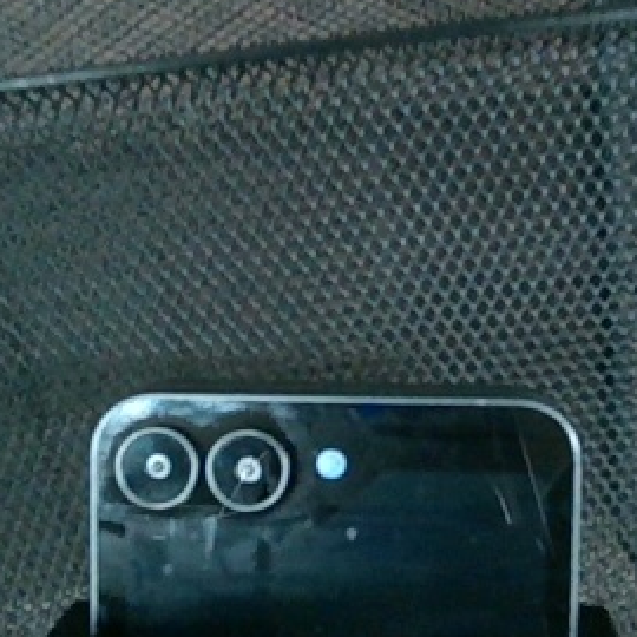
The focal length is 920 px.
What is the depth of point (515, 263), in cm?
30.2
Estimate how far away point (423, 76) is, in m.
0.283
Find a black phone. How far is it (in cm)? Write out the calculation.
Location: (336, 576)
Opposite edges: (93, 632), (574, 632)
Size in pixels = 574 - 93 = 481 px
Real size: about 7.4 cm
Distance from the camera = focal length * real size / size in pixels = 920 * 7.4 / 481 = 14.2 cm
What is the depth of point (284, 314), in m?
0.302
